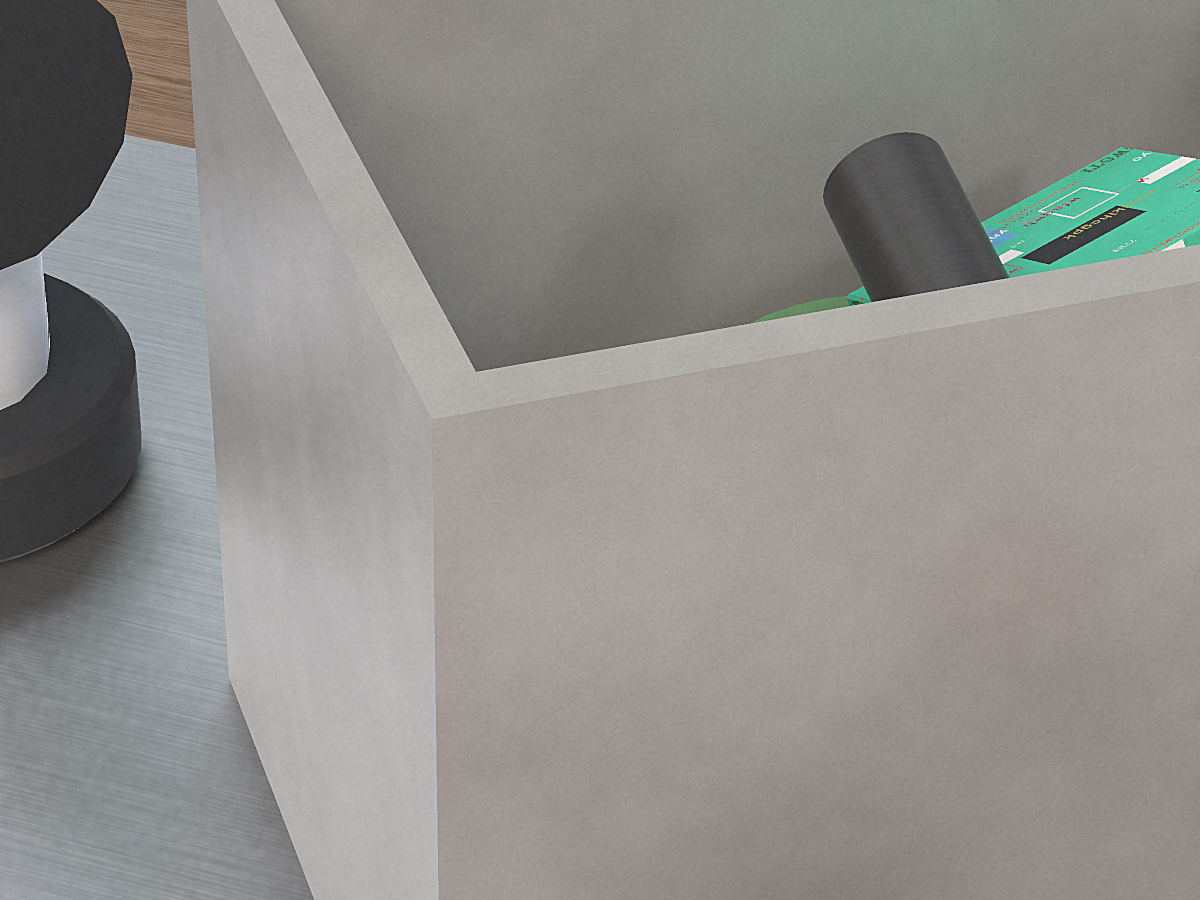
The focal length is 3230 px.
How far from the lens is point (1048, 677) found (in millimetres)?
671

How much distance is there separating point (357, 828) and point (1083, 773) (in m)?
0.16

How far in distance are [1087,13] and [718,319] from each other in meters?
0.12

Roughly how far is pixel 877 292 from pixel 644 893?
14.1cm

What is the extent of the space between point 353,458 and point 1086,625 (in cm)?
15.5

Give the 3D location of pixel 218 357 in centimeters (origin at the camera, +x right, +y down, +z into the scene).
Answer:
(-9.3, -2.3, 78.7)

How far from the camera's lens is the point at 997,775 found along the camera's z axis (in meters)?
0.68

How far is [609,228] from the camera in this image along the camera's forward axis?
2.638 feet

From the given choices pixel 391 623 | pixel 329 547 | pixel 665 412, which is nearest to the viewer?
pixel 665 412

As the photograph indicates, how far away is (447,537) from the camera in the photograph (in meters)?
0.60

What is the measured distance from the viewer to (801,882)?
0.68 meters

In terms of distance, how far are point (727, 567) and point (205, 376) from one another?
38.2cm

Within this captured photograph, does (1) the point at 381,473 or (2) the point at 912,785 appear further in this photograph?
(2) the point at 912,785

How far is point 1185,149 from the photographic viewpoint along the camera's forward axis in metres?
0.85

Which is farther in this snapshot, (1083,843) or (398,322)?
(1083,843)

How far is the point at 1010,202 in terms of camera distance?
0.84m

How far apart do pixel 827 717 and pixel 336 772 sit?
0.435 ft

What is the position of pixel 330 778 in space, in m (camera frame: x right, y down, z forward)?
(-0.062, 0.076, 0.743)

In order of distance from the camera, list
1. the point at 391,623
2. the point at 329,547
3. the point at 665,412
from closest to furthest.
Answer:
the point at 665,412 → the point at 391,623 → the point at 329,547

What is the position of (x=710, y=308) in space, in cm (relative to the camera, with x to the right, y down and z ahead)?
(2.8, -3.6, 82.9)

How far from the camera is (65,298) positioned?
0.94 metres

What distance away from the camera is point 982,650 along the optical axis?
660 mm
